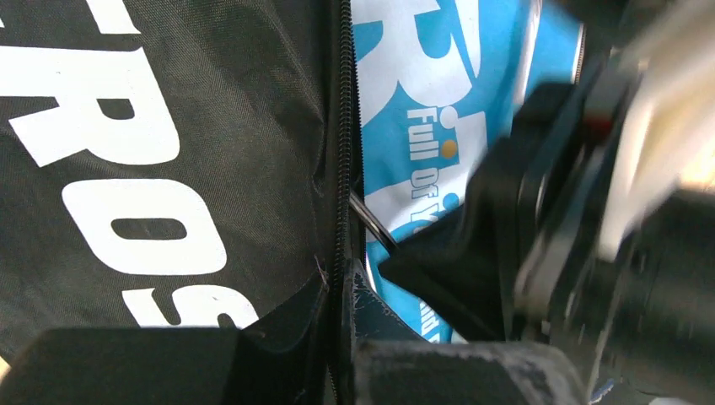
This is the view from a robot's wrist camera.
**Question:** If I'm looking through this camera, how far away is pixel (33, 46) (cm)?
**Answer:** 14.3 cm

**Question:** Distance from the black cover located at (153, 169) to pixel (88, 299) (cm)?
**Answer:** 7.5 cm

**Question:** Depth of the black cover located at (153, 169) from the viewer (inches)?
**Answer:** 6.7 in

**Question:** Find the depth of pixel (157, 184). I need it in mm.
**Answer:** 173 mm

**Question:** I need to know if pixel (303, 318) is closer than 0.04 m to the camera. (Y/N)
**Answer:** N

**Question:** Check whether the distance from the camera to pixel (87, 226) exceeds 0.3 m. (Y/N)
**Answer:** N

